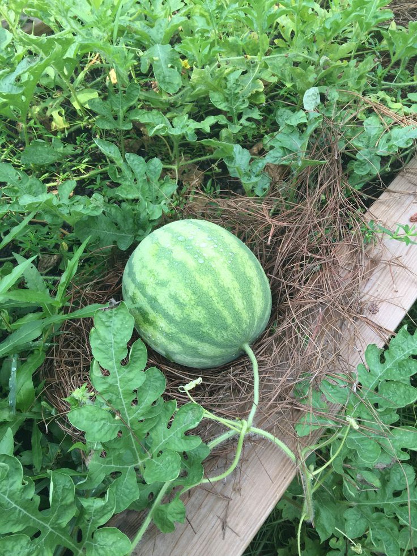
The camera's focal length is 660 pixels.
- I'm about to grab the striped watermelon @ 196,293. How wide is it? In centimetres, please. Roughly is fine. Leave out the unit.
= 18
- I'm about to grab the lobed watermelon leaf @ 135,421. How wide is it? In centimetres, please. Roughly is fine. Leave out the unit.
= 13
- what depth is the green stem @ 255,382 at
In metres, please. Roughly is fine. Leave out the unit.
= 0.80
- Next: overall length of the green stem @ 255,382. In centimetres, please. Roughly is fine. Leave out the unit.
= 10
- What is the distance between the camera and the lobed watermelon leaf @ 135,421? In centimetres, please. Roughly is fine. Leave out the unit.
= 72
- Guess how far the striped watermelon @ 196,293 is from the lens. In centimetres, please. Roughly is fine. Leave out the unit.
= 81
